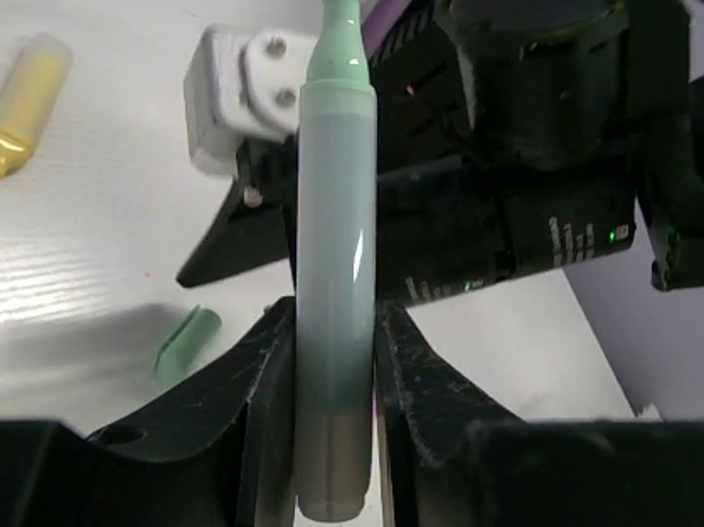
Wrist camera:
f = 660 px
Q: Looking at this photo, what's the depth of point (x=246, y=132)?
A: 0.188m
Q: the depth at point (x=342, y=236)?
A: 0.119m
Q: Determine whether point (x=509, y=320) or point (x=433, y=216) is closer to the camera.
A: Point (x=433, y=216)
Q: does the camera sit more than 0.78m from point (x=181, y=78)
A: No
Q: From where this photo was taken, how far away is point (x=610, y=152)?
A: 0.228m
